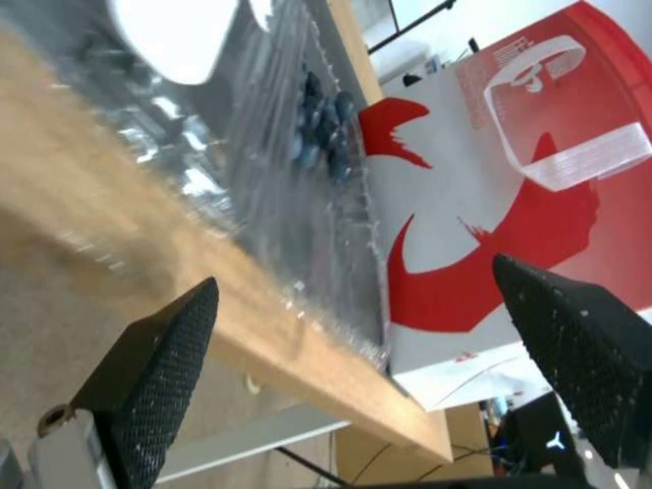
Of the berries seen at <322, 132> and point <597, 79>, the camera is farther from point <597, 79>.
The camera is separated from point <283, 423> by 28.4 inches.
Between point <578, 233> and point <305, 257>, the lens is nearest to point <305, 257>.
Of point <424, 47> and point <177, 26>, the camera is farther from point <424, 47>.
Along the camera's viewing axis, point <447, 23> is 107.1 inches out.
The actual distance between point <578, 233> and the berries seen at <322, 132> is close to 9.2 inches.
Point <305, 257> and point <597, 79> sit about 12.3 inches from each other.
